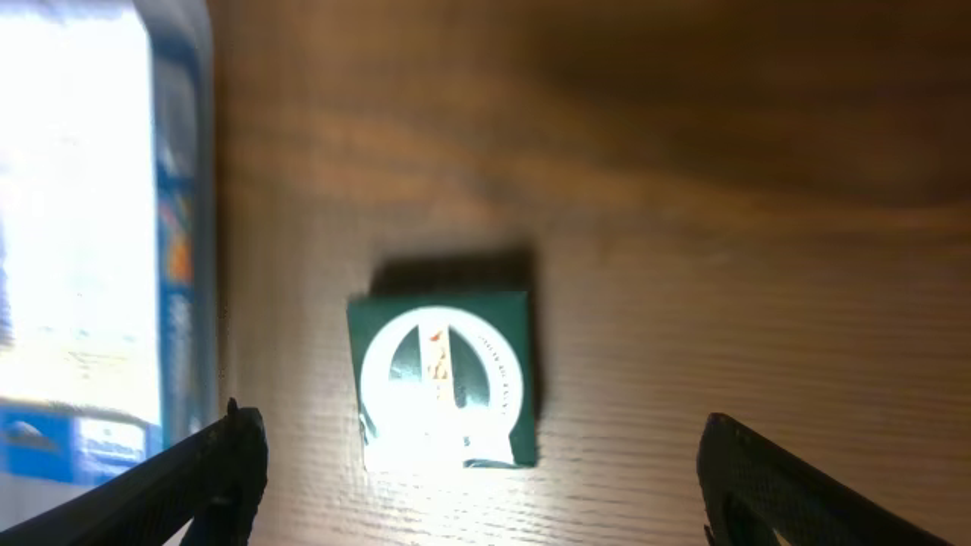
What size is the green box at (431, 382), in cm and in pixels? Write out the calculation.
True size ≈ 6.2 cm
Opposite edges: (356, 385), (532, 379)
Apparent size = √((532 − 356)² + (385 − 379)²) = 176 px
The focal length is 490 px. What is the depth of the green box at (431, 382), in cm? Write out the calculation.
Distance = focal length × true size / apparent size = 490 × 6.2 / 176 = 17.3 cm
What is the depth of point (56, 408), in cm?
20.0
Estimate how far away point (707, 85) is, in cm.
17.3
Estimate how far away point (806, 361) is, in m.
0.183
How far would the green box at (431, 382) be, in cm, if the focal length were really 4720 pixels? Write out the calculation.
Distance = focal length × true size / apparent size = 4720 × 6.2 / 176 = 166.3 cm
